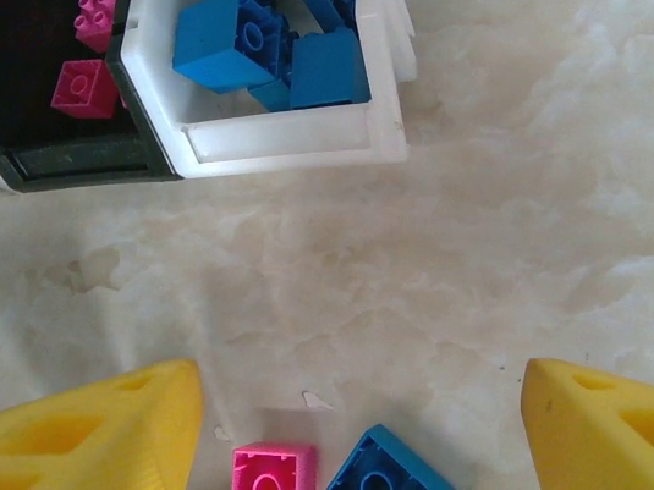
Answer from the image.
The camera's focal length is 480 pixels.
Moving the blue brick at pixel <379, 464> toward the pink brick at pixel <86, 92>: is that a move to the left or to the right in this view?
A: right B: left
Answer:
B
After a forward step of 15 cm, would the gripper's fingertips sit short of the pink brick at pixel <86, 92>?
A: No B: Yes
Answer:
B
For moving the blue brick at pixel <379, 464> to the pink brick at pixel <86, 92>, state the direction in the image: up or down.
A: up B: down
Answer:
A
If a person carried the pink brick at pixel <86, 92> to the blue brick at pixel <379, 464>, would they be moving it farther from the camera or closer to the camera?
A: closer B: farther
Answer:
A
